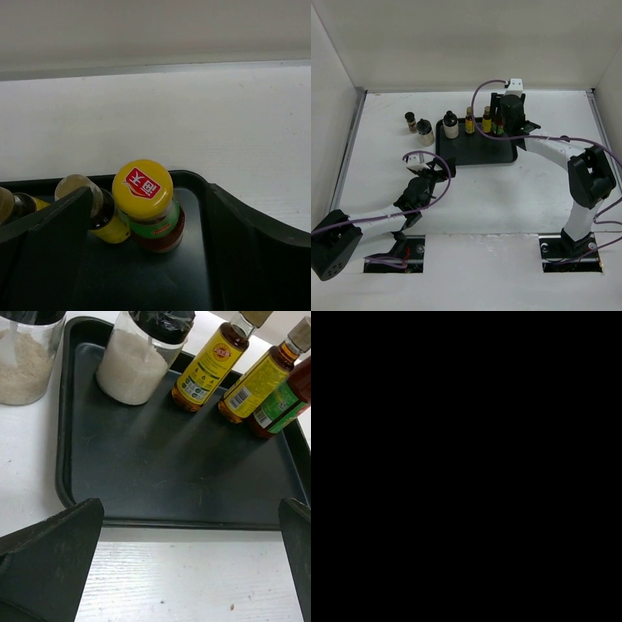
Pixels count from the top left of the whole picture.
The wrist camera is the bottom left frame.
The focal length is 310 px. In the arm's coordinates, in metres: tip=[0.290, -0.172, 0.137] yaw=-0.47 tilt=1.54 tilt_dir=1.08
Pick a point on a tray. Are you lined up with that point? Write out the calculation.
Tray: at (190, 474)
Spot straight below the gripper: (102, 577)
Error right in the picture ≈ 0.071 m
Error up in the picture ≈ 0.120 m
Picture right, in the arm's axes = (cos(yaw), sin(yaw)) = (cos(-0.47), sin(-0.47)) = (0.892, -0.453)
Picture up, in the arm's axes = (-sin(yaw), cos(yaw)) = (0.453, 0.892)
Move = error right × picture right + error up × picture up = 0.071 × (0.892, -0.453) + 0.120 × (0.453, 0.892) = (0.118, 0.075) m
Target = tip + move = (0.290, -0.172) + (0.118, 0.075) = (0.408, -0.097) m
Distance to move = √(0.118² + 0.075²) = 0.140 m
Lined up (within 0.02 m)? 0.140 ≥ 0.02, so no
